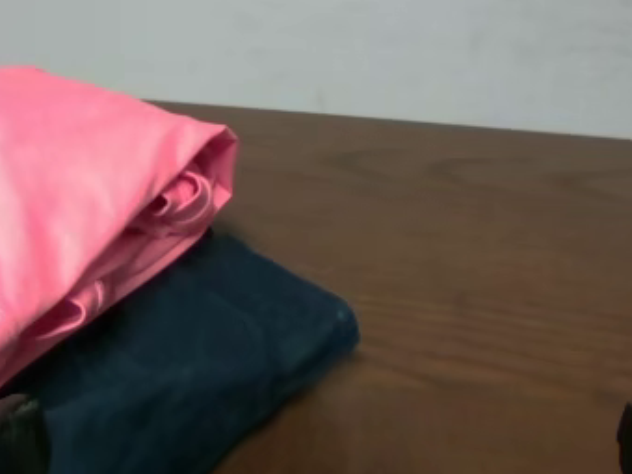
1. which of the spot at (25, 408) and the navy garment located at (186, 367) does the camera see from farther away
navy garment located at (186, 367)
